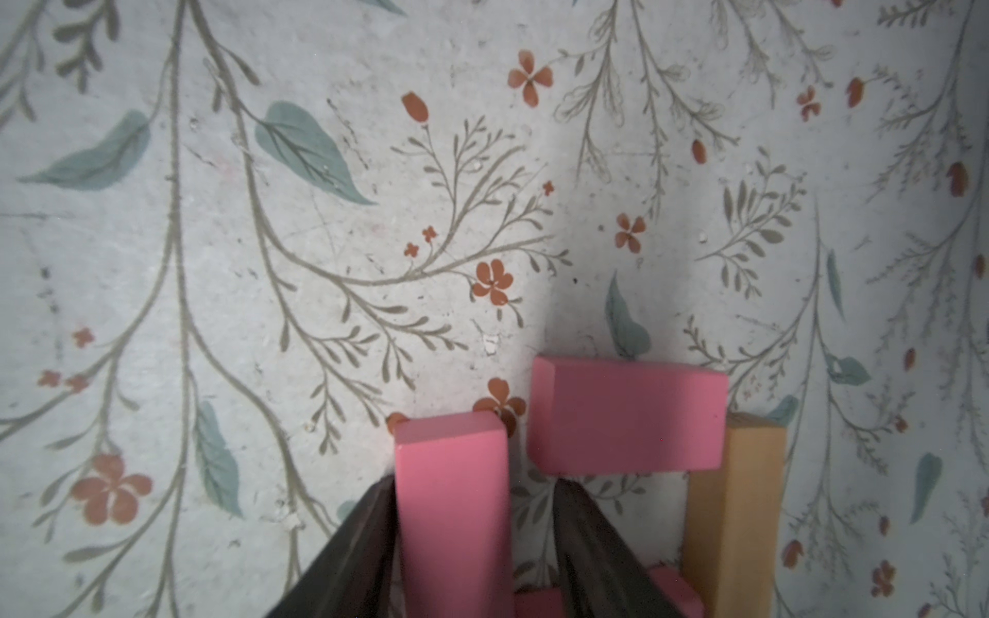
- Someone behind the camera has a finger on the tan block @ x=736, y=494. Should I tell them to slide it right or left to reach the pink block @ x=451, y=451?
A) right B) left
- B
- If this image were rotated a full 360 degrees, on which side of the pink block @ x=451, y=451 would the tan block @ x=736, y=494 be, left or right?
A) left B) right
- B
